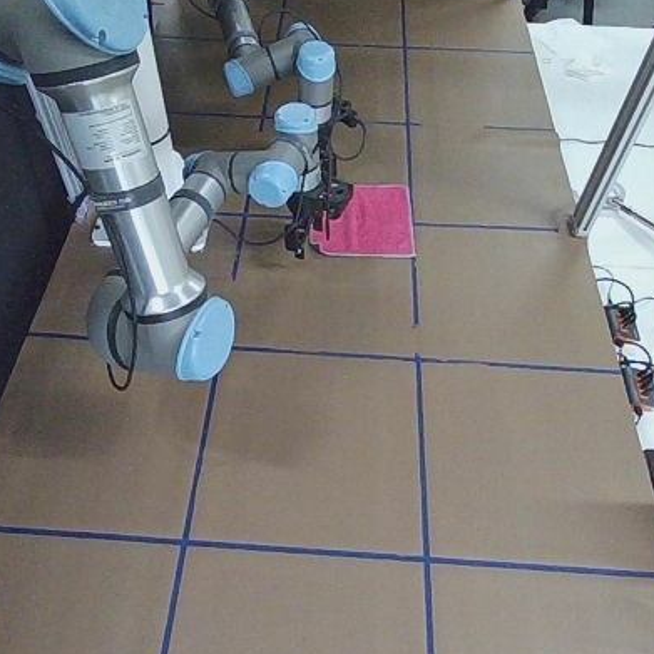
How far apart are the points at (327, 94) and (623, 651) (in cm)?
115.7
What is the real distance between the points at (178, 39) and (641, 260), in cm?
151.1
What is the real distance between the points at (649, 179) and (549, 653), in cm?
137.3
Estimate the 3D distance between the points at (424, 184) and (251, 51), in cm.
51.6
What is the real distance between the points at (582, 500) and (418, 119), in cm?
113.0
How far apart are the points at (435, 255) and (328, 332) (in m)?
0.335
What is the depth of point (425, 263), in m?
1.386
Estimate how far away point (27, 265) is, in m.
1.457
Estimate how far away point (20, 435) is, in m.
1.127
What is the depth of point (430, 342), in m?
1.262
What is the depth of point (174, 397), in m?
1.185
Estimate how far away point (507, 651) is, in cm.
92.7
